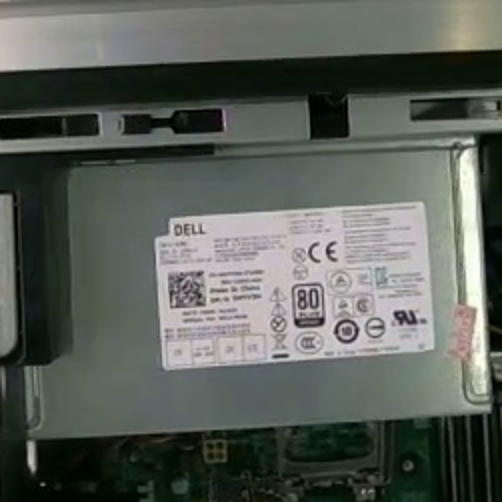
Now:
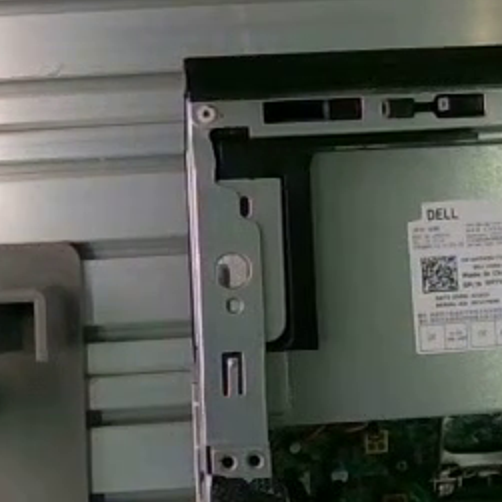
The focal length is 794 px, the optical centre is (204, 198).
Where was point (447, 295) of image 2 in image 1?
[194, 310]
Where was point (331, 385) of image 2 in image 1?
[76, 400]
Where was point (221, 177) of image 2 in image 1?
out of view
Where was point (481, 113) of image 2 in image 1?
[219, 128]
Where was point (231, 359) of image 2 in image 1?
out of view
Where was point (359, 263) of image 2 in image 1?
[105, 278]
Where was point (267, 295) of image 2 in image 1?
out of view
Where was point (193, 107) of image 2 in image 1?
out of view
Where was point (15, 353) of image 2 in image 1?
out of view
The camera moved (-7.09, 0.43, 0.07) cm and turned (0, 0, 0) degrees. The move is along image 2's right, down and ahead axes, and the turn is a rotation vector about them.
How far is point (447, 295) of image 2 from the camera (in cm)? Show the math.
Same point in image 1: (194, 310)
Lens distortion: small
Corrected for the turn = (194, 310) rotated by (0, 0, 0) degrees = (194, 310)
Disparity in x = 194 − 447 = -253 px
Pixels from centre = 194 − 204 = -10 px
Depth = (focal length × move right − pixels from centre × move ahead) / disparity = (794 × (-7.09) − (-10) × 0.07) / (-253) = (-5629.46 − (-0.7)) / (-253) = -5628.76 / (-253) = 22.2 cm
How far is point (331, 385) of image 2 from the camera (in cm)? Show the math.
Same point in image 1: (76, 400)
Lens distortion: small
Corrected for the turn = (76, 400) rotated by (0, 0, 0) degrees = (76, 400)
Disparity in x = 76 − 331 = -255 px
Pixels from centre = 76 − 204 = -128 px
Depth = (focal length × move right − pixels from centre × move ahead) / disparity = (794 × (-7.09) − (-128) × 0.07) / (-255) = (-5629.46 − (-8.96)) / (-255) = -5620.5 / (-255) = 22.0 cm
